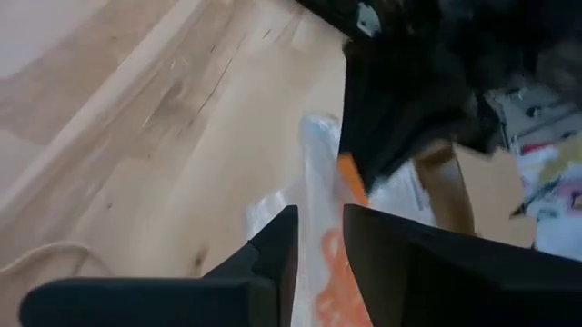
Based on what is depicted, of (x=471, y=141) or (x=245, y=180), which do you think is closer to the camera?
(x=471, y=141)

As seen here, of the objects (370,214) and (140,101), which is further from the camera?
(140,101)

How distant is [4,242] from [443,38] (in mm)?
256

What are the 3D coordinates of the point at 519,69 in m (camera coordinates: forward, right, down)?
(0.138, 0.108, -0.045)

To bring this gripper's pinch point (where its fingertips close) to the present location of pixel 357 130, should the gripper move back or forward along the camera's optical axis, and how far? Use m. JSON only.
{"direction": "forward", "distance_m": 0.042}

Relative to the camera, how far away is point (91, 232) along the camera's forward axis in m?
0.193

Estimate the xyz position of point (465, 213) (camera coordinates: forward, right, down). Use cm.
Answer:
(40.3, 23.8, 6.6)

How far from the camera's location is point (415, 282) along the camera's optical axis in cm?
5.8

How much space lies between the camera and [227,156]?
0.870 ft

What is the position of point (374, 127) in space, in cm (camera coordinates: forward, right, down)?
(14.7, 4.1, -1.9)

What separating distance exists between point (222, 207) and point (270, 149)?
0.078 m

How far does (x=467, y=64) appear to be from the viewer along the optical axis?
12.7 centimetres

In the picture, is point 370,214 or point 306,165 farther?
point 306,165

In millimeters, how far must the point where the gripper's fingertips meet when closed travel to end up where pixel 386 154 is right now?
54

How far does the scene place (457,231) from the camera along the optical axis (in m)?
0.379

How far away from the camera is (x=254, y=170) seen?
0.894ft

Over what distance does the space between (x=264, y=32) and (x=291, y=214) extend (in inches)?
12.73

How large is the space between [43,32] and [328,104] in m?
0.278

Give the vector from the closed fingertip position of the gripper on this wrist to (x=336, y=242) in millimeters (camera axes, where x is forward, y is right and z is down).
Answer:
(174, 32, 56)

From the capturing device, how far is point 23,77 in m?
0.212

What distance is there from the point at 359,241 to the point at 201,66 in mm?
264

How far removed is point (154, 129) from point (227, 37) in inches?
5.80

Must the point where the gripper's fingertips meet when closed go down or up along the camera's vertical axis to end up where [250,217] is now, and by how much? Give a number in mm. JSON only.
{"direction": "down", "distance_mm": 26}

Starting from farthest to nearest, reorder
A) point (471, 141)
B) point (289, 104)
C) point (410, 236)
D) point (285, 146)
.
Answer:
point (289, 104)
point (285, 146)
point (471, 141)
point (410, 236)

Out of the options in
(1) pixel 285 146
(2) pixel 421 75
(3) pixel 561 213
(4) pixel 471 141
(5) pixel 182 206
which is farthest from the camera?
(3) pixel 561 213

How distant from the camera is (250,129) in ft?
0.951

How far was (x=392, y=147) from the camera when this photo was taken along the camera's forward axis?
0.143 metres
